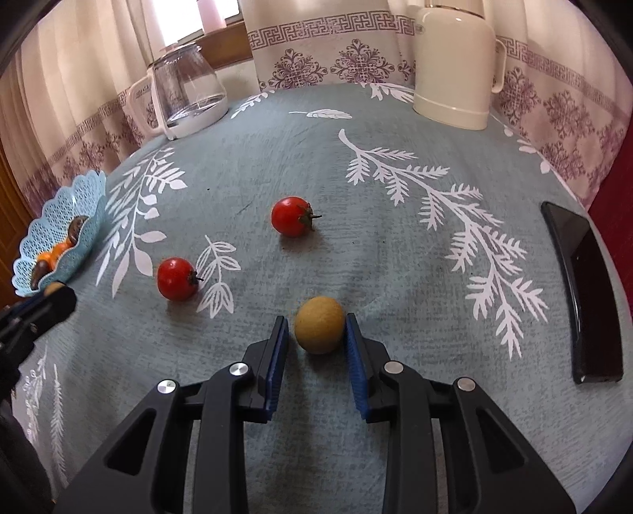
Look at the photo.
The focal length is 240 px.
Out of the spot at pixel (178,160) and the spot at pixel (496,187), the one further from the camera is the spot at pixel (178,160).
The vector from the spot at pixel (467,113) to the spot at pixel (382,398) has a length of 0.358 m.
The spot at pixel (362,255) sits 0.149 m from the camera.
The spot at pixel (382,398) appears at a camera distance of 0.067 m.
